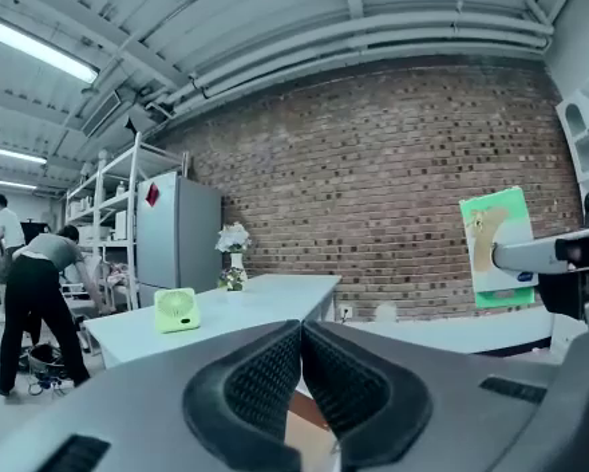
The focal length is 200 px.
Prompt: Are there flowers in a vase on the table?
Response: Yes, pale flowers in a vase.

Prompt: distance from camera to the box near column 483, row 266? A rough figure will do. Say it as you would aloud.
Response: seventeen centimetres

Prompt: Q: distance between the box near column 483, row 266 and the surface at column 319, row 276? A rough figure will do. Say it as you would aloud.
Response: one hundred thirty-one centimetres

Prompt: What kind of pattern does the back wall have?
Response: It has rows of brown bricks with scattered darker ones among them.

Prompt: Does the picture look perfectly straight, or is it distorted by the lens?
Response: Distorted, with a wide-angle curve.

